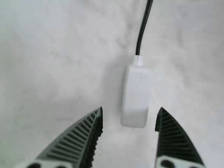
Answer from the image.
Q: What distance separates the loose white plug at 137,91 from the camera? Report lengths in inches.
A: 5.8
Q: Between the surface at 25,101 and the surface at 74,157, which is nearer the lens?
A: surface at 74,157
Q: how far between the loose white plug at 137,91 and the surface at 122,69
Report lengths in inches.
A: 0.9
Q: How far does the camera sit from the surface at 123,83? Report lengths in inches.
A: 5.9
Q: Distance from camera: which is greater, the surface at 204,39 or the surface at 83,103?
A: surface at 83,103
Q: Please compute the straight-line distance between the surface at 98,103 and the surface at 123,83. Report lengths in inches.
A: 1.3
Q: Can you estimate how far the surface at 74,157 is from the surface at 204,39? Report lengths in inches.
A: 5.2
